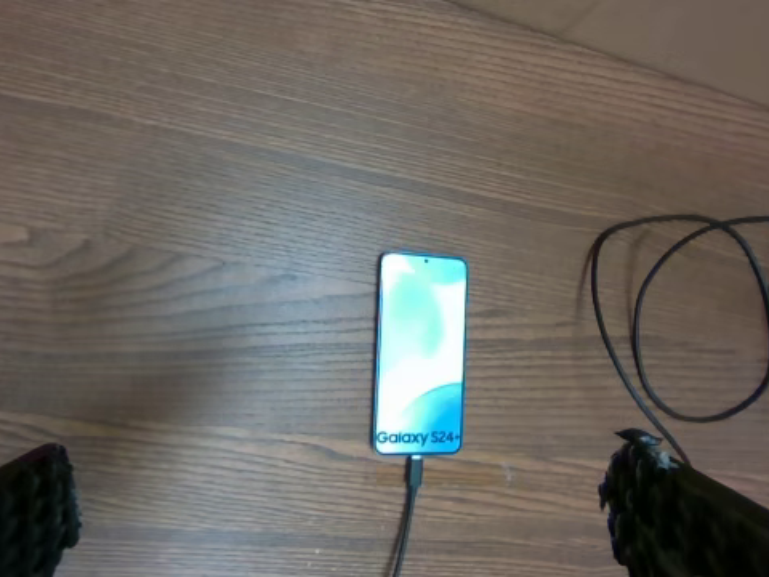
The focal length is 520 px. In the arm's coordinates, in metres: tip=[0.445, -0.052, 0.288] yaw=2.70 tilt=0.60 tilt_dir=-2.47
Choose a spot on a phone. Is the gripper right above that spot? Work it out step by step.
Phone: pixel (423, 279)
Where the gripper would land: (208, 364)
Gap right in the image ≈ 0.166 m
Gap up in the image ≈ 0.066 m
Image right, in the arm's axes = (cos(yaw), sin(yaw)) = (cos(2.70), sin(2.70)) = (-0.904, 0.427)
Image up, in the arm's axes = (-sin(yaw), cos(yaw)) = (-0.427, -0.904)
Move = gap right × image right + gap up × image up = 0.166 × (-0.904, 0.427) + 0.066 × (-0.427, -0.904) = (-0.178, 0.011) m
Goal = tip + move = (0.445, -0.052) + (-0.178, 0.011) = (0.267, -0.041) m
Length of the move = √((-0.178)² + 0.011²) = 0.178 m
Lined up (within 0.02 m)? 0.178 ≥ 0.02, so no
